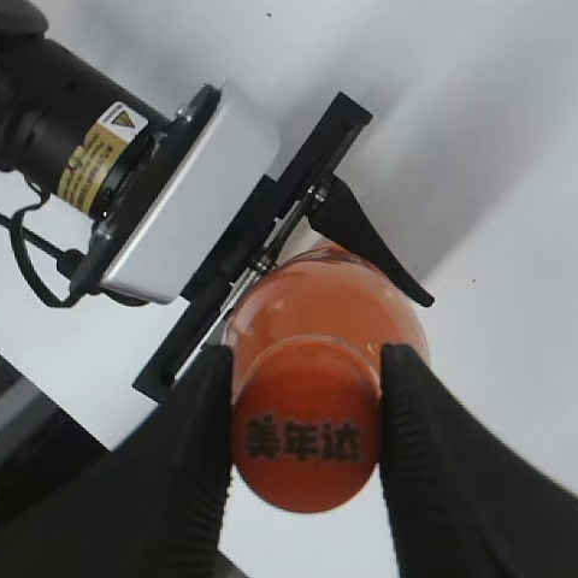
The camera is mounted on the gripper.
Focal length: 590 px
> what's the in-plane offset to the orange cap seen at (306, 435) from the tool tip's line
Move the gripper 0.1 centimeters to the left and 0.1 centimeters down.
